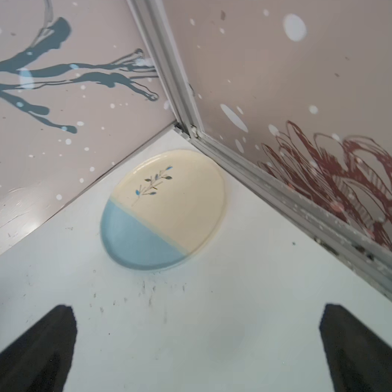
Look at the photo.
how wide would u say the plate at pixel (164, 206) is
Around 20.5 cm.
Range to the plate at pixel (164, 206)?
Around 39.1 cm.
